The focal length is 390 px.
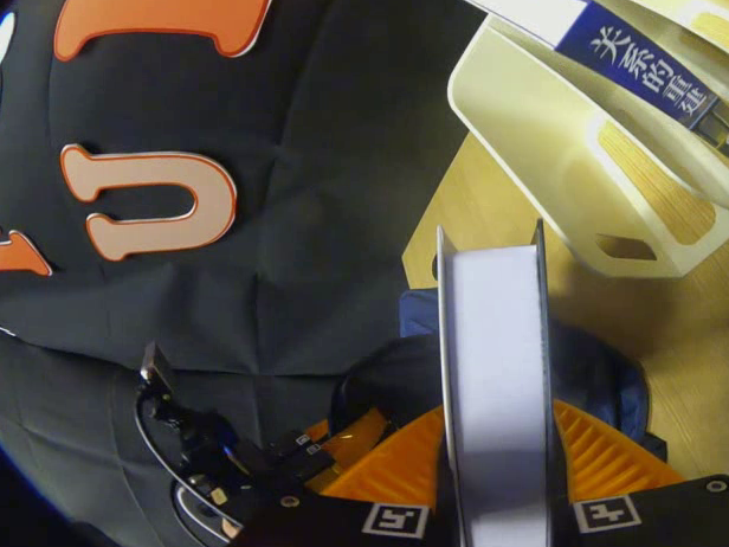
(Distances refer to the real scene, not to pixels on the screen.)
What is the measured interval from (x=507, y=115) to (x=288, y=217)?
464 millimetres

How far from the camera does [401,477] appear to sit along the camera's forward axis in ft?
0.307

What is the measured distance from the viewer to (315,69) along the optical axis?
1.389 ft

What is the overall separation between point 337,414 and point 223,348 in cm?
54.6

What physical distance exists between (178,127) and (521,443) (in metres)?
0.532

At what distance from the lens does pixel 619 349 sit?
11.57 inches

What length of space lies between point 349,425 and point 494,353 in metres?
0.307

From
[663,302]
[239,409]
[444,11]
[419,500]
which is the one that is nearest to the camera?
[419,500]

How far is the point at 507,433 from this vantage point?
102 mm

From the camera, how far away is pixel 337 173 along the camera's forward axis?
2.017 feet

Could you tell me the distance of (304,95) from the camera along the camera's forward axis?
45.6cm

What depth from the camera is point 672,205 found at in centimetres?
24.0

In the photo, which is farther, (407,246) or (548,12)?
(407,246)

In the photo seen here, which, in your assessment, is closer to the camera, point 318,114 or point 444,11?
point 444,11

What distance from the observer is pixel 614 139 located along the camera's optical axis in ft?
0.986

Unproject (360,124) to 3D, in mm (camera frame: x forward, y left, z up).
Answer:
(532, 17, 246)

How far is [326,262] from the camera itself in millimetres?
838

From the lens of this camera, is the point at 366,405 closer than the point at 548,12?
No

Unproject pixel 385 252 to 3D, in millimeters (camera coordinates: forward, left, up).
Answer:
(870, -47, 53)

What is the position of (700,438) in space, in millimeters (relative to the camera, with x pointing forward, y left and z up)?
(198, -258, -173)

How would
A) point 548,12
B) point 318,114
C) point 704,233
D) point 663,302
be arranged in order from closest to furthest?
point 548,12 → point 704,233 → point 663,302 → point 318,114

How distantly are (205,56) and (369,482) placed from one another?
48.1 centimetres

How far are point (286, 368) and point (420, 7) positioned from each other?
0.849m
